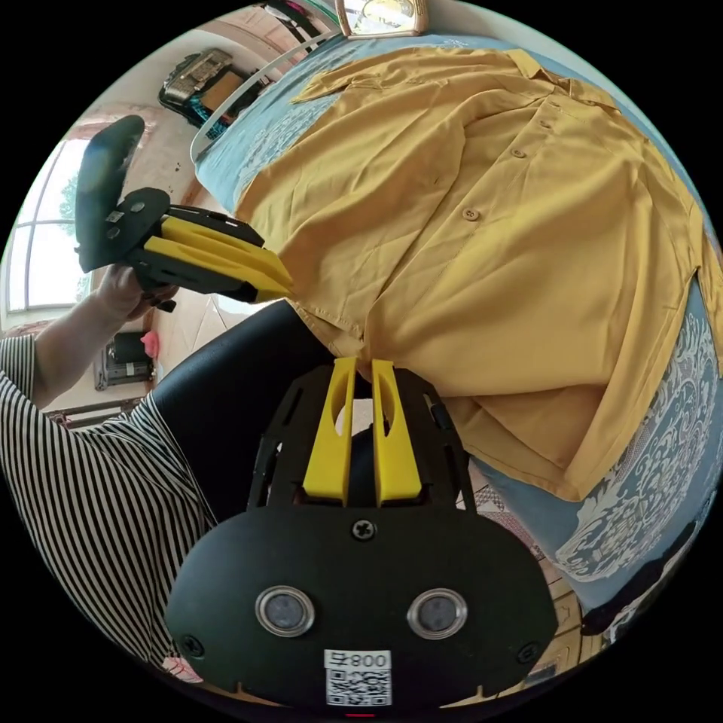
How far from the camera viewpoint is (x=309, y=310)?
0.236 metres

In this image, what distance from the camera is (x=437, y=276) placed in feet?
0.600

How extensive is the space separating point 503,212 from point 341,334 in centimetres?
22.1

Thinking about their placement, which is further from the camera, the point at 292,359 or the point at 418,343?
the point at 292,359

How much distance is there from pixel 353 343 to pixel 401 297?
0.228ft

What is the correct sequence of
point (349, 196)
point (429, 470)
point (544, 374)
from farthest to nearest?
1. point (349, 196)
2. point (544, 374)
3. point (429, 470)

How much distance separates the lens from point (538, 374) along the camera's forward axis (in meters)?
0.146

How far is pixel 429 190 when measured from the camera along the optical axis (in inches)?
6.94

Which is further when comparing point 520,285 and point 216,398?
point 216,398

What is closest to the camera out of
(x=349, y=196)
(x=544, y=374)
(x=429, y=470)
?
(x=429, y=470)

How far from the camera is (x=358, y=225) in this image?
21.0cm

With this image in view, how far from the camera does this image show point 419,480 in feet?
0.201

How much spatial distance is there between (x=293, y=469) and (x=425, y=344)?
0.164 m

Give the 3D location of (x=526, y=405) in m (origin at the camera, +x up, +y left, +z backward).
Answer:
(-0.036, -0.152, -0.159)

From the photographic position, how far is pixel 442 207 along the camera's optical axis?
0.176m

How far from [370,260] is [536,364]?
7.55 inches

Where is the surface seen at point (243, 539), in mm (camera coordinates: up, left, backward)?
(-45, 31, -38)

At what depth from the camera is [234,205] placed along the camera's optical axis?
12.31 inches

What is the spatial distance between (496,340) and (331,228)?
216 mm

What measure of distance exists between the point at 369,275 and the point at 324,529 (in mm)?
214

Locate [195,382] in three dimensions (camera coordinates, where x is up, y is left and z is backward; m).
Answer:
(-0.021, 0.214, -0.217)

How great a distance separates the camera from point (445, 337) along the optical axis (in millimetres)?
184

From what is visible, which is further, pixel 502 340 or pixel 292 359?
pixel 292 359
